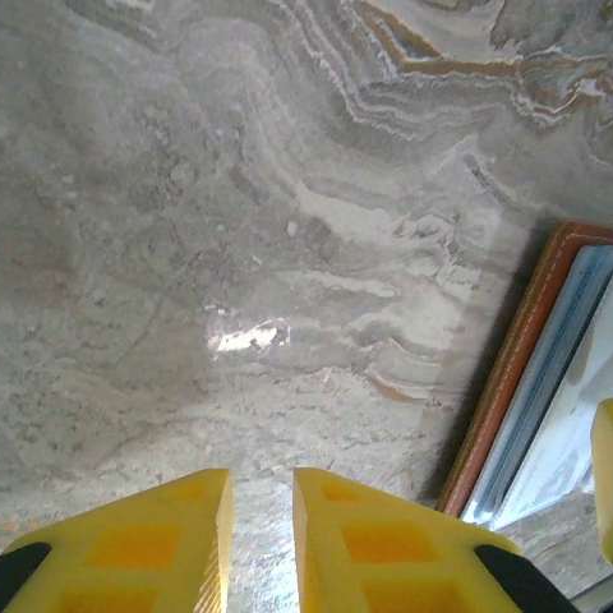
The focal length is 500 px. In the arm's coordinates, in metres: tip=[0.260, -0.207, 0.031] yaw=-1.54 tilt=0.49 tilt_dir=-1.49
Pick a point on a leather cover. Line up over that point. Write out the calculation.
Leather cover: at (571, 235)
Where the gripper would land: (219, 435)
Error right in the image ≈ 0.095 m
Error up in the image ≈ 0.034 m
Image right, in the arm's axes = (cos(yaw), sin(yaw)) = (cos(-1.54), sin(-1.54)) = (0.031, -1.000)
Image up, in the arm's axes = (-sin(yaw), cos(yaw)) = (1.000, 0.031)
Move = error right * image right + error up * image up = 0.095 * (0.031, -1.000) + 0.034 * (1.000, 0.031) = (0.037, -0.094) m
Target = tip + move = (0.260, -0.207) + (0.037, -0.094) = (0.297, -0.301) m
Distance to move = sqrt(0.037^2 + (-0.094)^2) = 0.101 m
Lined up before moving (within 0.02 m)? 0.101 >= 0.02, so no
